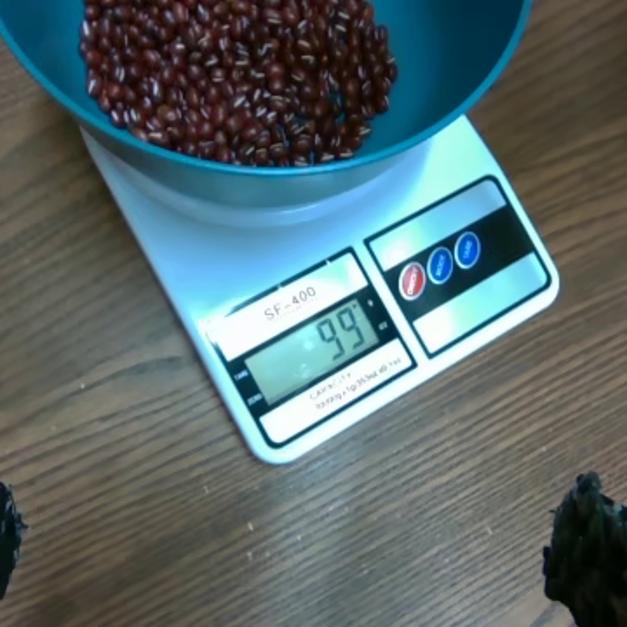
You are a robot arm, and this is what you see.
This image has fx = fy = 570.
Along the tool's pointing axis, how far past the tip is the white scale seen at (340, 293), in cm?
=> Around 13.7 cm forward.
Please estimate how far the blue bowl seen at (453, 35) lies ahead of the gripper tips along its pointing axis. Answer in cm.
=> The blue bowl seen at (453, 35) is 16.3 cm ahead.
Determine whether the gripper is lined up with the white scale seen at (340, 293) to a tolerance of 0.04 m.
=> Yes.
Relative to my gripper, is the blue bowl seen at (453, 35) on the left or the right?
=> Right.
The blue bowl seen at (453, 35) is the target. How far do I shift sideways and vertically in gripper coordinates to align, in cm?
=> To line the gripper up with the blue bowl seen at (453, 35) in its own frame, it should move 5.9 cm right and 7.4 cm up.
